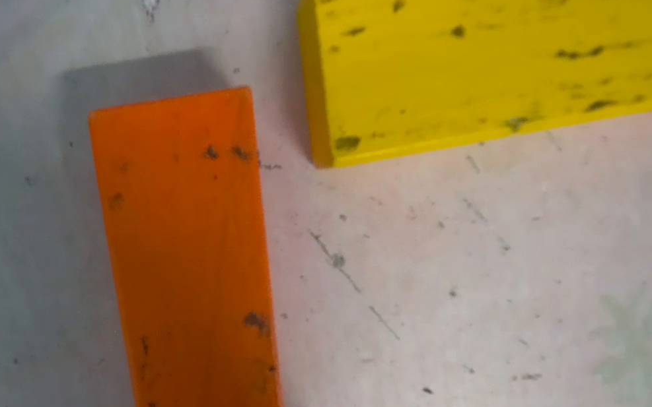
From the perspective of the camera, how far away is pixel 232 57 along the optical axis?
8.7cm

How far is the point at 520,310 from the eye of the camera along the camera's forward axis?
10.7cm

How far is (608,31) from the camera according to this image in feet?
0.308

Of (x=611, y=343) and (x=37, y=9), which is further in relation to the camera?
(x=611, y=343)

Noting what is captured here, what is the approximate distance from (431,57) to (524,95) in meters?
0.017

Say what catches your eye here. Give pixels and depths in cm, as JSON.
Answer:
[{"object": "loose orange block", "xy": [194, 325], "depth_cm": 7.3}, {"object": "yellow block", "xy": [578, 31], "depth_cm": 9.3}]

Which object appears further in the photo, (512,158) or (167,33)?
(512,158)

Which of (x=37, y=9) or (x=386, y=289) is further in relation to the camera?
(x=386, y=289)

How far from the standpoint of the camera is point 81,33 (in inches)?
3.12

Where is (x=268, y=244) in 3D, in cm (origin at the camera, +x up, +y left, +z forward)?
(-0.8, 1.2, 9.1)

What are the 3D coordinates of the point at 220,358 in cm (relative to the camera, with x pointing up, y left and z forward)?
(-2.6, 1.9, 7.4)

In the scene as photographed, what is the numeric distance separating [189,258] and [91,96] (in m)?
0.037

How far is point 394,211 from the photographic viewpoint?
0.098 meters

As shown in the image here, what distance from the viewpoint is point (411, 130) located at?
0.085 meters

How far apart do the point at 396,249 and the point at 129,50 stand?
6.5cm

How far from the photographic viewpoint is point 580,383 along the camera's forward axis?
4.45 inches

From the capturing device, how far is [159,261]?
7.1cm

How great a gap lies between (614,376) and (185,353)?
0.097 m
